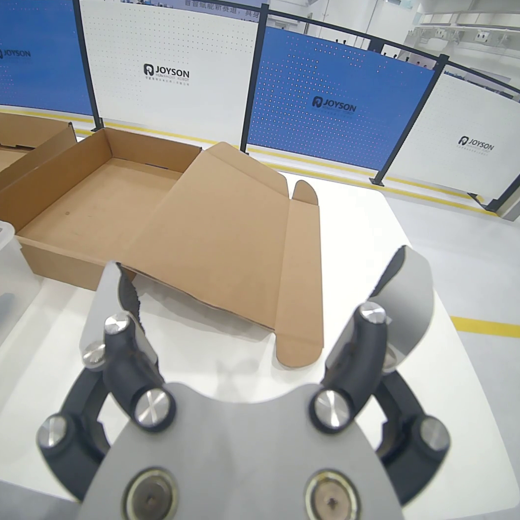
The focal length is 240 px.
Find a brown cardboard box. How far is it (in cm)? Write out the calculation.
Location: (211, 222)
Edge pixels: (31, 171), (320, 278)
Size in the image = sqrt((320 - 31)**2 + (278 - 171)**2) = 308 px
True size ~ 48.4 cm
Distance = focal length * true size / size in the image = 240 * 48.4 / 308 = 37.7 cm
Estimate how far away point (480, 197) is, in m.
2.600
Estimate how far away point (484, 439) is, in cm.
24.5
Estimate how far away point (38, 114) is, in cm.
227.7
